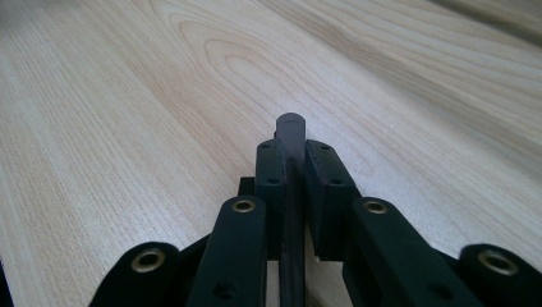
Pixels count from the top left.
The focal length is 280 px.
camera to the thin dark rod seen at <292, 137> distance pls 103 millimeters
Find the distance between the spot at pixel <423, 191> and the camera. 108 millimeters
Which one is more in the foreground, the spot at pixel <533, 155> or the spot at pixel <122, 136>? the spot at pixel <533, 155>
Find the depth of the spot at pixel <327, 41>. 158 millimeters
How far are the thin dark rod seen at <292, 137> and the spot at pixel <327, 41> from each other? 84 millimeters
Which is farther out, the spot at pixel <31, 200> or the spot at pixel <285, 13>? the spot at pixel <285, 13>
